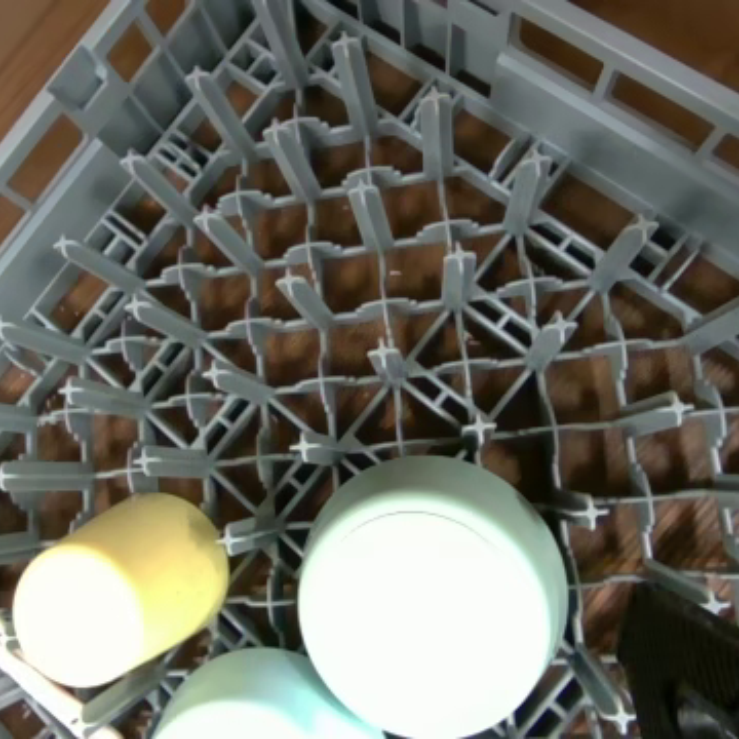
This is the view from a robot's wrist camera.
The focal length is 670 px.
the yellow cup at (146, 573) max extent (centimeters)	9.0
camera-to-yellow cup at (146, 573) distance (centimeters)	26.9
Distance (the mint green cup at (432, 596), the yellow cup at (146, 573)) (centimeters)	11.4
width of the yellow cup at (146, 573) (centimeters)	6.0
